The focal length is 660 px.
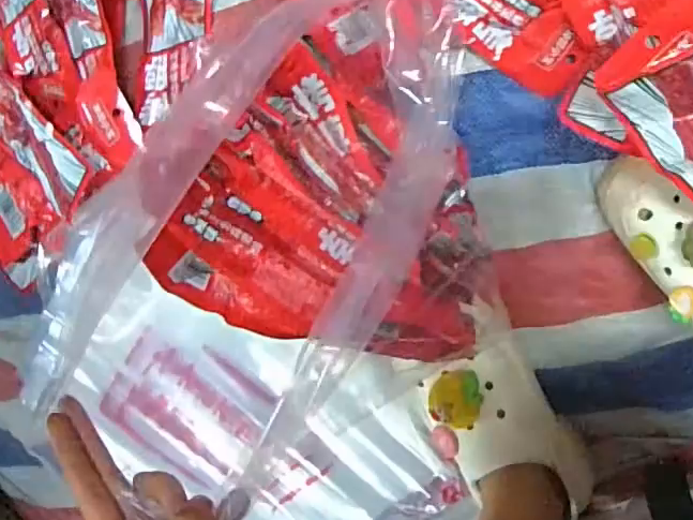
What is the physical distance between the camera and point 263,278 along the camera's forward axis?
430 millimetres

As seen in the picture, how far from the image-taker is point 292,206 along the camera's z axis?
450mm

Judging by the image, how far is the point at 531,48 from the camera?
1.386 ft

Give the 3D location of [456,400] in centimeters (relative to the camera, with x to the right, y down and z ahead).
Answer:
(7.4, 9.9, 46.0)

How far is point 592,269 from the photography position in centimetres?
49.5

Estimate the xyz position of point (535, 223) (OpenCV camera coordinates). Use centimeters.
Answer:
(14.6, -2.8, 49.3)

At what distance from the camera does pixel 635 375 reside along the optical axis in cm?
52.8

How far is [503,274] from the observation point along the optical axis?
0.518m

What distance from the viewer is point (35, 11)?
468 mm

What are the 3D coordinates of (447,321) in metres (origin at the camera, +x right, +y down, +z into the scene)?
(0.065, 0.040, 0.426)

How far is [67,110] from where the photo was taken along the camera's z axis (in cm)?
52.5

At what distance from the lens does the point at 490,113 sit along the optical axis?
466mm
